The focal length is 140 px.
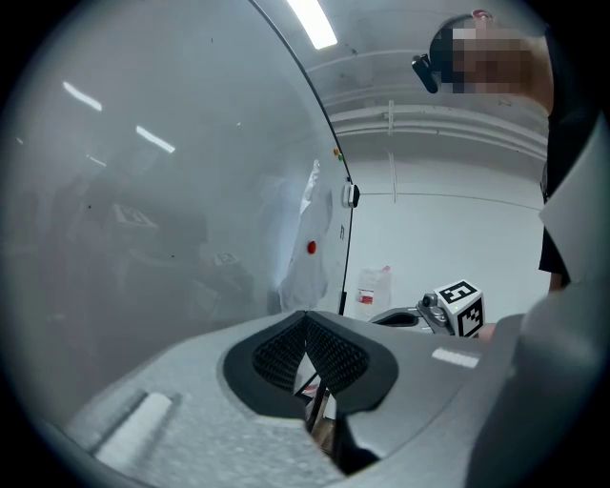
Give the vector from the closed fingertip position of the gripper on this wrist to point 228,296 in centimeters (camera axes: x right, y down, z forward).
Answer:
(-10.4, 1.5, 5.0)

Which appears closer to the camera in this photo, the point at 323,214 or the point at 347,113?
the point at 323,214

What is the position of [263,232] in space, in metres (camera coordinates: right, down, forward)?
(-0.063, -0.015, 0.210)

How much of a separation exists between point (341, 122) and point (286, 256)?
1864 millimetres

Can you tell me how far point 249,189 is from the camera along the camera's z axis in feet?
0.595

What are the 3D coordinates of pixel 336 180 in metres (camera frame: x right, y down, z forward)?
(0.117, -0.233, 0.512)

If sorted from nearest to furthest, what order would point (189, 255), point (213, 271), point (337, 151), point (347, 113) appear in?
point (189, 255)
point (213, 271)
point (337, 151)
point (347, 113)

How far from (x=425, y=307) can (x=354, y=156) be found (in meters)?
2.095

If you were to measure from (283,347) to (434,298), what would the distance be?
0.848ft

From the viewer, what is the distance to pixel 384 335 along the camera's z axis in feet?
0.200

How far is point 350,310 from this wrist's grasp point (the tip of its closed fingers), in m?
1.275

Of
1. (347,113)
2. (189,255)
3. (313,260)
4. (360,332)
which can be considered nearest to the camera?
(360,332)

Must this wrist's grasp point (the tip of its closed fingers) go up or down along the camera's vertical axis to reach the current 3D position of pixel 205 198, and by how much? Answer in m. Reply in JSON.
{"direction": "up", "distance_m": 0.100}

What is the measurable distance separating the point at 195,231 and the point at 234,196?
0.209 ft

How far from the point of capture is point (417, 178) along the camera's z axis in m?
1.302

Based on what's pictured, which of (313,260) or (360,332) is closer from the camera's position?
(360,332)

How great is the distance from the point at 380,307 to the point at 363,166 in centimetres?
164.6

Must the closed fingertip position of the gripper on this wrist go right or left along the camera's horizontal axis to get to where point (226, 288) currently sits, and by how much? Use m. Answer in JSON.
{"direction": "left", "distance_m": 0.105}

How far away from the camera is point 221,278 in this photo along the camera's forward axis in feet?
0.501

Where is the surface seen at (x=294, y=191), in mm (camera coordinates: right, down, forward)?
(-23, -100, 271)

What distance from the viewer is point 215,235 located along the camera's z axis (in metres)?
0.146

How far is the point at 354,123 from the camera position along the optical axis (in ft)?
4.392

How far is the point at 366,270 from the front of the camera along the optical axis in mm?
1125

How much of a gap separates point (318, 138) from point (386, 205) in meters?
1.337

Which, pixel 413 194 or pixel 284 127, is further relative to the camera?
pixel 413 194

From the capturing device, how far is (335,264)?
535 mm

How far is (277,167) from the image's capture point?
0.227m
